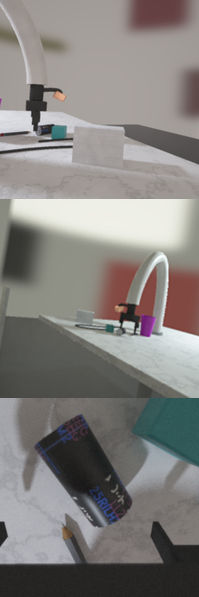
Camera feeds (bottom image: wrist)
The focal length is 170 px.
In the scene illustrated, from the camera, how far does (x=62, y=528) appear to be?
13.2cm

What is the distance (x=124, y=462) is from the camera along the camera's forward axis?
11.8 centimetres

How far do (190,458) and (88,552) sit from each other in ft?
0.368

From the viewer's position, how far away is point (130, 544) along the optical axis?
148 millimetres

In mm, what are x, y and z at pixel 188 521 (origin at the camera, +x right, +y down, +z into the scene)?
(75, 20, 140)

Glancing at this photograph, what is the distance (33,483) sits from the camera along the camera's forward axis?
123mm

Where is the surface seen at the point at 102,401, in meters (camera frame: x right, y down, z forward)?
(0.002, -0.060, 0.103)

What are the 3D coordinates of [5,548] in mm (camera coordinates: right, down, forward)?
(-84, 46, 147)

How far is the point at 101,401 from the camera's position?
0.337 feet

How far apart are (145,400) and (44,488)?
9.1cm

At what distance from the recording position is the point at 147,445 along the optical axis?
114 millimetres

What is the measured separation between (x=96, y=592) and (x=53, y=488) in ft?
0.319

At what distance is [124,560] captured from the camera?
0.512ft

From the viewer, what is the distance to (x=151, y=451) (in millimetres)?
116

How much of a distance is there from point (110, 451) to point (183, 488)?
0.210 ft

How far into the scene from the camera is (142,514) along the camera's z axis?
13.6cm

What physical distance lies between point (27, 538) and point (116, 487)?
0.314 ft
